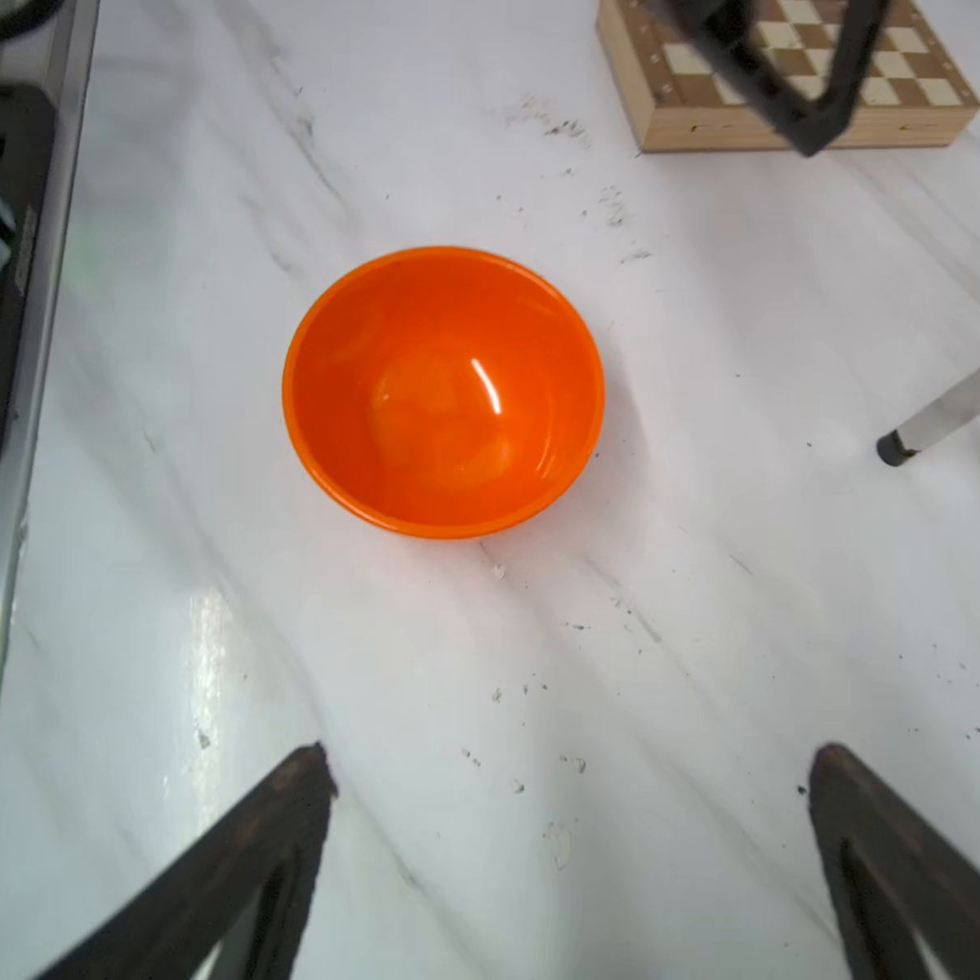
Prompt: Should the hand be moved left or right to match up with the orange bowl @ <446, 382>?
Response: left

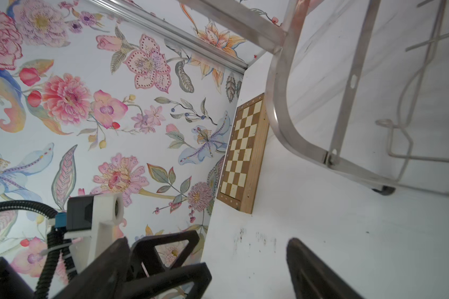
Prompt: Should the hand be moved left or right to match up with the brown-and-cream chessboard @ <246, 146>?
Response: right

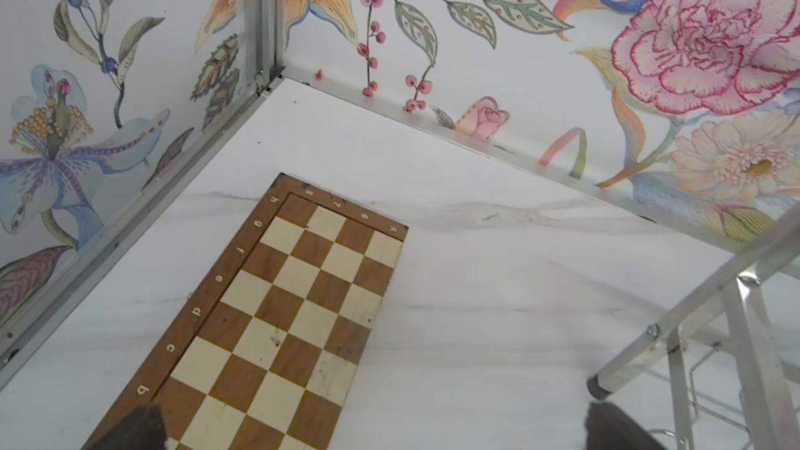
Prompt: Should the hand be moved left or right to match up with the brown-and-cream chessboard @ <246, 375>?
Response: left

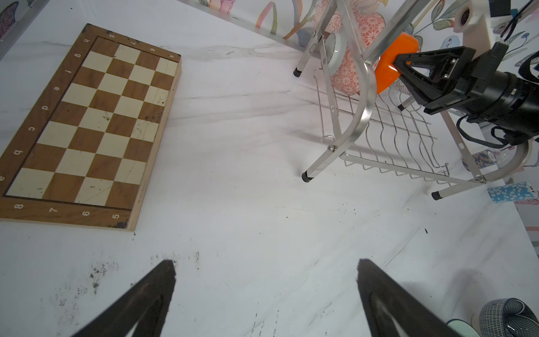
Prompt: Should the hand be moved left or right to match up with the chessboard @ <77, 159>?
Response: left

